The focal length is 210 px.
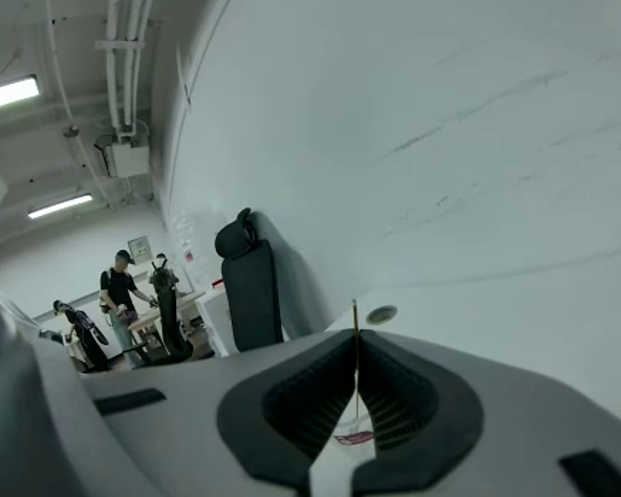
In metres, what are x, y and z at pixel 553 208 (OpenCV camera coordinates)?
(0.380, -0.057, 0.201)

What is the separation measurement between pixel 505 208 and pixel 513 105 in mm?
177

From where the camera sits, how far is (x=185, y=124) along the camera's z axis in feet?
4.997

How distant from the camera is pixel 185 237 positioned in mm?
1243

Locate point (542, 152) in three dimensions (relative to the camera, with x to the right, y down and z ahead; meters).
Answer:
(0.349, -0.146, 0.188)

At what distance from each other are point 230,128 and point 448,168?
3.136 feet

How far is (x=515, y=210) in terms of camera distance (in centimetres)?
25.3

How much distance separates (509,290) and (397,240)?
0.845ft

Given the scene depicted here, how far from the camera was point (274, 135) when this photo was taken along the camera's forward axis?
0.679 metres

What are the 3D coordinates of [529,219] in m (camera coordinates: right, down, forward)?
(0.358, -0.042, 0.238)

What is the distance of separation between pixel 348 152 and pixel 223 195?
3.051 feet

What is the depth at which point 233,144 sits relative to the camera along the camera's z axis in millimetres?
932

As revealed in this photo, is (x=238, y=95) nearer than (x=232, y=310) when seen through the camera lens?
Yes

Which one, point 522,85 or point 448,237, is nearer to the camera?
point 522,85

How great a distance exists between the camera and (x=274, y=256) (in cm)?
94.7

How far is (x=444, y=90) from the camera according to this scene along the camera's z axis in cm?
27.1

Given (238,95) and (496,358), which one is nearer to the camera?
(496,358)

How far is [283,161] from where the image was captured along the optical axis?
27.06 inches

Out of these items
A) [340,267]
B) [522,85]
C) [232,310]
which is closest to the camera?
[522,85]

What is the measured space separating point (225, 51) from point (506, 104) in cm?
118.4

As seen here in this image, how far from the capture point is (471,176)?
294mm

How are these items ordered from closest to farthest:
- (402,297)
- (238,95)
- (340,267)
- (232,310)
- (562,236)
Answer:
(562,236) → (402,297) → (340,267) → (238,95) → (232,310)

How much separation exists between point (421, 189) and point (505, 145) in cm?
17.8
